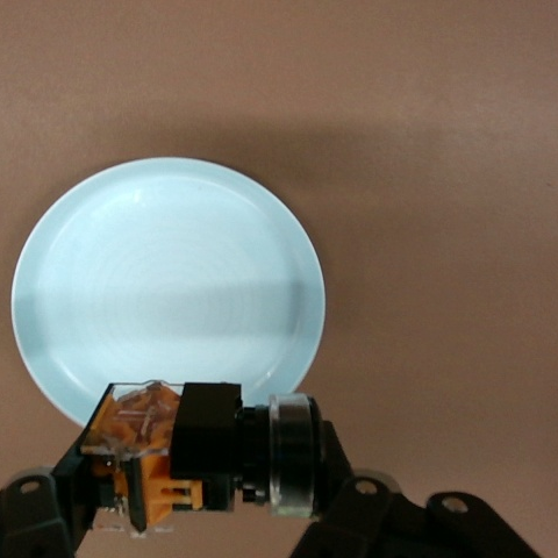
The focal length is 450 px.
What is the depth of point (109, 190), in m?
0.253
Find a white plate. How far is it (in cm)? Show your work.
Pixel: (169, 270)
Opposite edges: (12, 303), (319, 268)
Apparent size = √((319 - 12)² + (303 - 268)²) = 309 px
Actual size ≈ 18.2 cm
Depth = focal length · actual size / apparent size = 450 · 18.2 / 309 = 26.5 cm
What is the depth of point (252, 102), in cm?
25.9
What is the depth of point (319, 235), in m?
0.287
